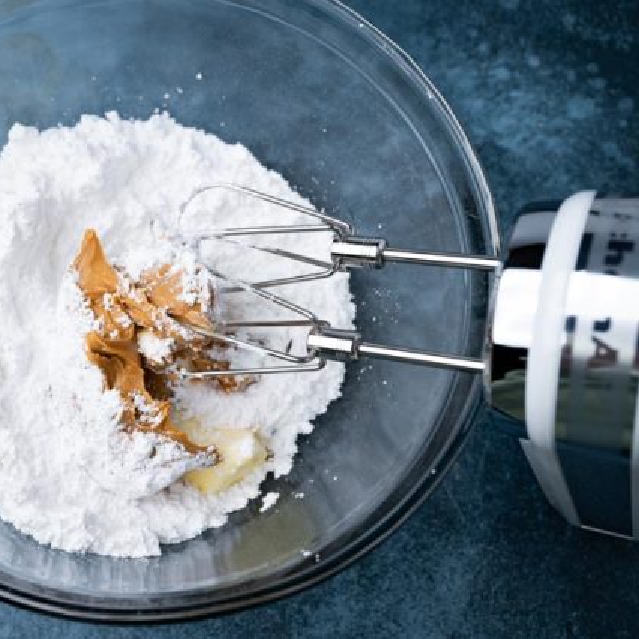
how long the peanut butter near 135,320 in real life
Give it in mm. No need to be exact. 93 millimeters
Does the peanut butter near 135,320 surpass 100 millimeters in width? no
